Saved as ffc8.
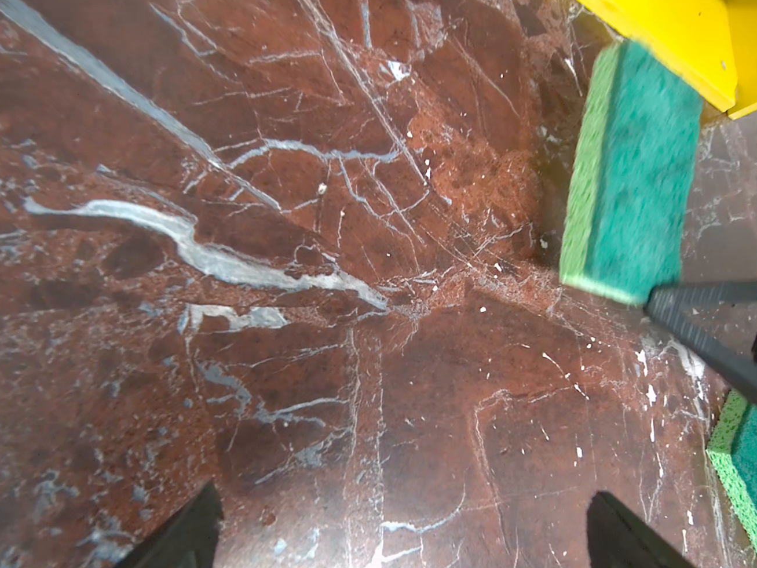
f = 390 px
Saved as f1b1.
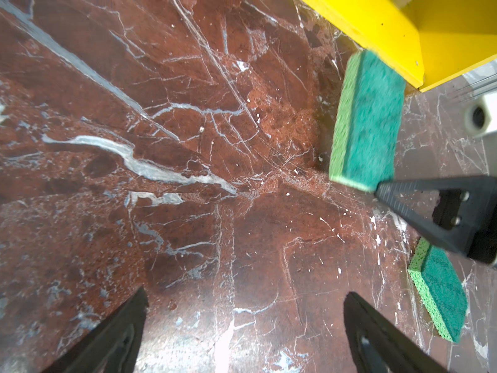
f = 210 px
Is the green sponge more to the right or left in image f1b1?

Right.

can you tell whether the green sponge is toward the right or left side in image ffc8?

Right.

